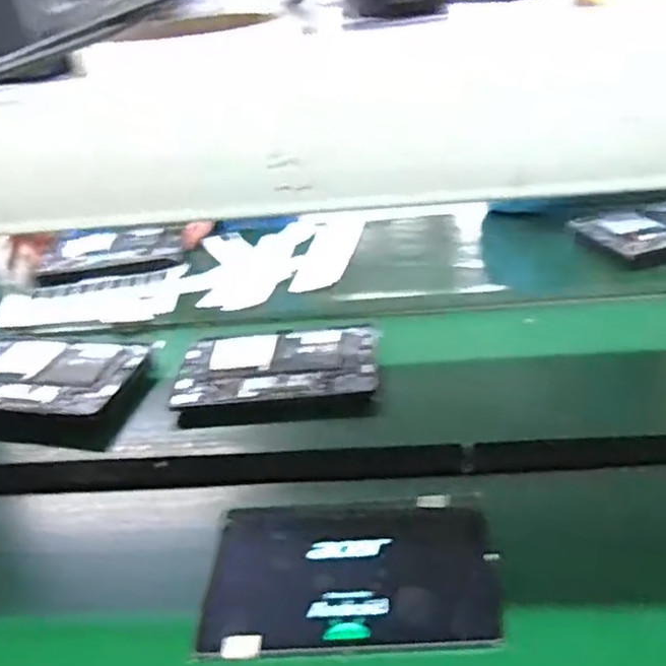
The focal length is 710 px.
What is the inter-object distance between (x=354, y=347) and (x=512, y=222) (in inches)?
20.26

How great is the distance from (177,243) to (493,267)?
0.565 meters

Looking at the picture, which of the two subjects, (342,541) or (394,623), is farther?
(342,541)

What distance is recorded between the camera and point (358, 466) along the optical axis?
2.455ft

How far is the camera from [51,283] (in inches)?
50.30

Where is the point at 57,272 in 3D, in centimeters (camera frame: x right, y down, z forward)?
(-49.6, -10.3, 130.5)

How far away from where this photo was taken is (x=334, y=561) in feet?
2.079

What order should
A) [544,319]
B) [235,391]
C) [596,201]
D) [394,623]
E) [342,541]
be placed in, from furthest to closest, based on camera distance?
[596,201] → [544,319] → [235,391] → [342,541] → [394,623]

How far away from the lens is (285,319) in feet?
3.411

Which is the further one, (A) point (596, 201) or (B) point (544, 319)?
(A) point (596, 201)

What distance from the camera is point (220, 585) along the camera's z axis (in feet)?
2.067

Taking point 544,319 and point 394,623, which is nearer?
point 394,623

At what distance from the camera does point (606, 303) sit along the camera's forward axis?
99.7 centimetres

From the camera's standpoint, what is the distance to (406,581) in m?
0.605

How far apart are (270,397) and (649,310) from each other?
1.731ft

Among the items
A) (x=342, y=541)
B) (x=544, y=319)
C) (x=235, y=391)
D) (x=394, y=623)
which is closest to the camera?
(x=394, y=623)

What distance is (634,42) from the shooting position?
0.980 ft

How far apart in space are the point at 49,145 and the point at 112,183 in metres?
0.025

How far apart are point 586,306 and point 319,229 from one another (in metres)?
0.543

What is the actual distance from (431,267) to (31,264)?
0.727 m

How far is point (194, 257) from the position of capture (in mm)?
1288

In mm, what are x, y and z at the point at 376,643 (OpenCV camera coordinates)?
(36, 259, 572)

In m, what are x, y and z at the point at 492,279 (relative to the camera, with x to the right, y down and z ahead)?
(0.266, -0.083, 1.177)
